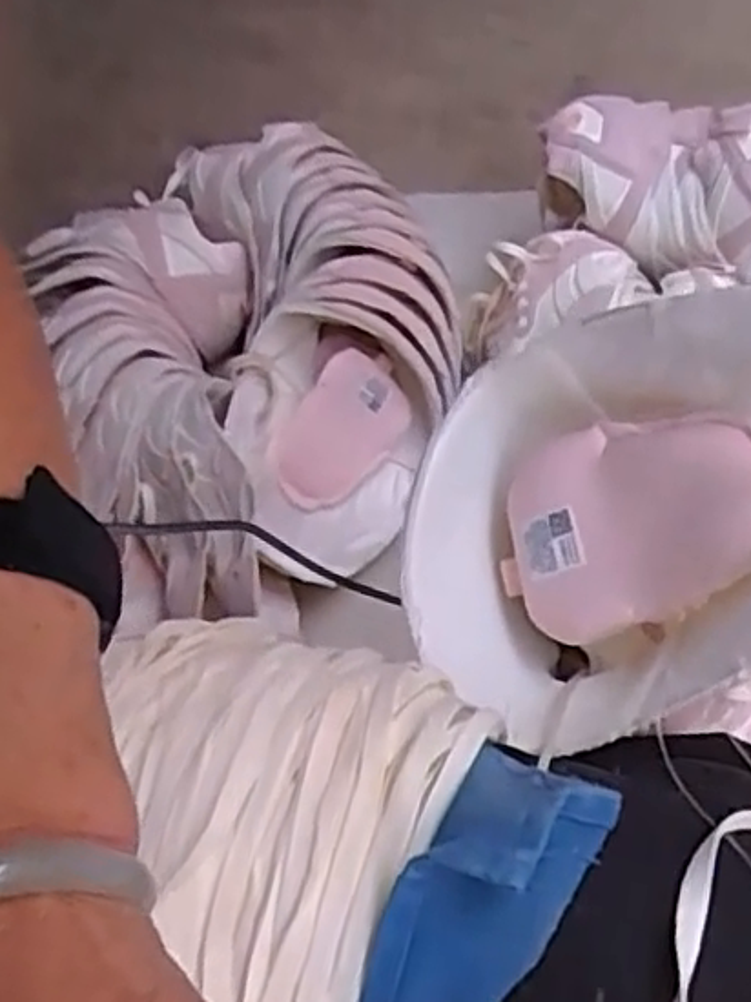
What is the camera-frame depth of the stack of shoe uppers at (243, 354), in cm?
86.1
